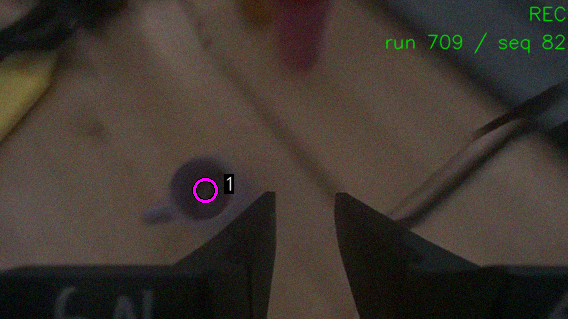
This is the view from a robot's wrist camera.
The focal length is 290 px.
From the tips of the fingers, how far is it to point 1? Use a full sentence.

The Euclidean distance from the gripper fingertips to point 1 is 13.4 inches.

